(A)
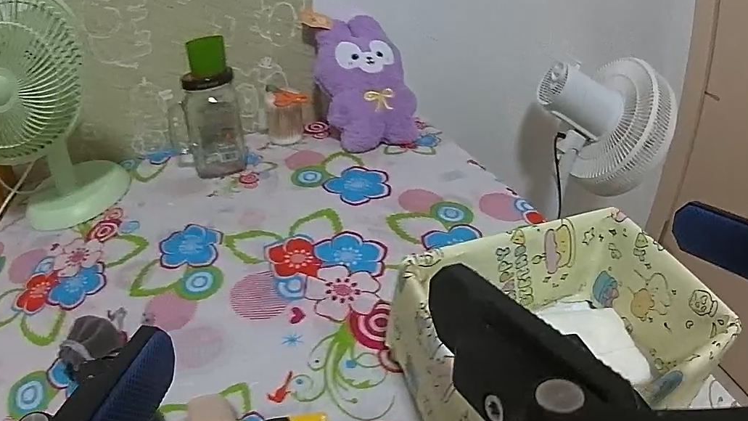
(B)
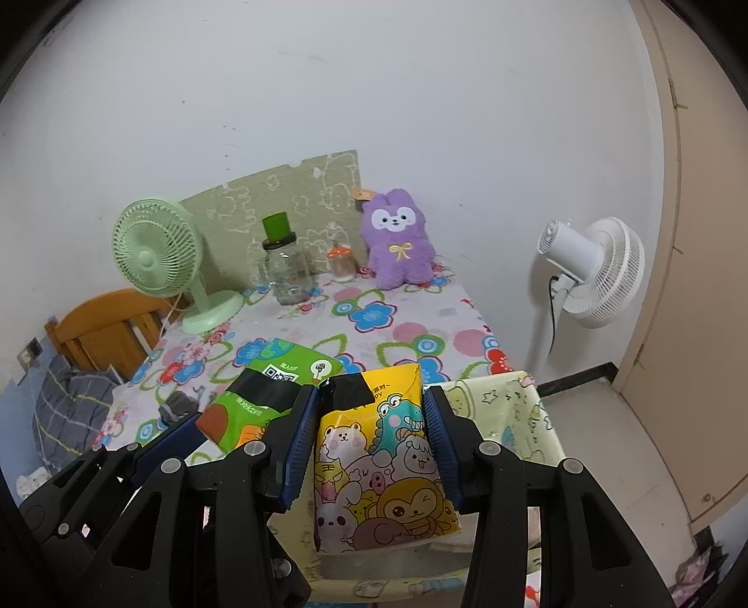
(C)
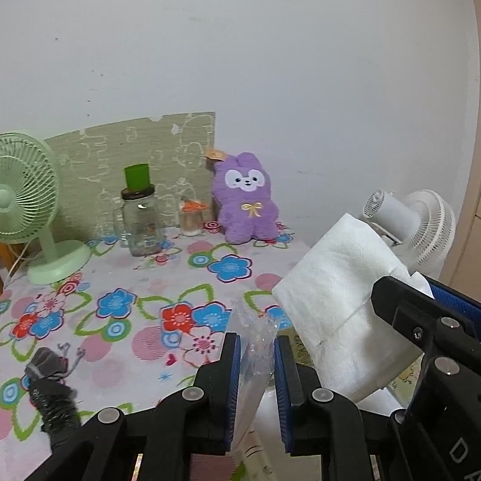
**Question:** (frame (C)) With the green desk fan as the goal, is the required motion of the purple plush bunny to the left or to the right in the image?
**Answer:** left

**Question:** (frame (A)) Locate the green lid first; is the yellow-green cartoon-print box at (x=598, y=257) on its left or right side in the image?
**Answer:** right

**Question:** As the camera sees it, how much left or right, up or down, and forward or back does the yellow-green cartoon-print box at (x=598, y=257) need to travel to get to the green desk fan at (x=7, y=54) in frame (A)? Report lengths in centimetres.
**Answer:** left by 57.2 cm, up by 20.2 cm, forward by 1.0 cm

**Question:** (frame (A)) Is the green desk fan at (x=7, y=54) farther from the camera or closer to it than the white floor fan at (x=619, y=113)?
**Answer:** closer

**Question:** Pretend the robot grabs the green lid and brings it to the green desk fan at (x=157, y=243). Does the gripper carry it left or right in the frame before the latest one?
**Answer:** left

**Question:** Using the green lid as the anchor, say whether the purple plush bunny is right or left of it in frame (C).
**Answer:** right

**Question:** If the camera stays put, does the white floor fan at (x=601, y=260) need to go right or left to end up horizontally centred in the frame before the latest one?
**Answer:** left

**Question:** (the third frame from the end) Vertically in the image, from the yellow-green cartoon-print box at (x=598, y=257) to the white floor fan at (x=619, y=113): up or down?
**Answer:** up

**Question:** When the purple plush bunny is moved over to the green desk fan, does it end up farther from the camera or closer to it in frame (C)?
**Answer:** closer

